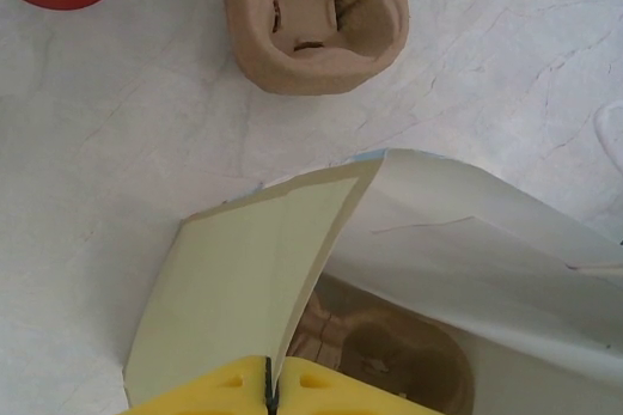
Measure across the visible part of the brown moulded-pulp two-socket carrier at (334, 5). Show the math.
True size ≈ 11.1 cm
Opposite edges: (226, 5), (407, 5)
Apparent size = 407 − 226 = 181 px
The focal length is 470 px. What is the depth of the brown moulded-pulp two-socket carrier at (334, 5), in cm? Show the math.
Distance from the camera = focal length × true size ÷ apparent size = 470 × 11.1 ÷ 181 = 28.8 cm
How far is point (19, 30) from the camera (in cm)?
30.6
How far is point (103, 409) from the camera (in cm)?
31.4
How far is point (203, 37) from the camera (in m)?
0.341
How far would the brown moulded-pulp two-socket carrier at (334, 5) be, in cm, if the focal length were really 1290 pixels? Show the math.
Distance from the camera = focal length × true size ÷ apparent size = 1290 × 11.1 ÷ 181 = 79.1 cm
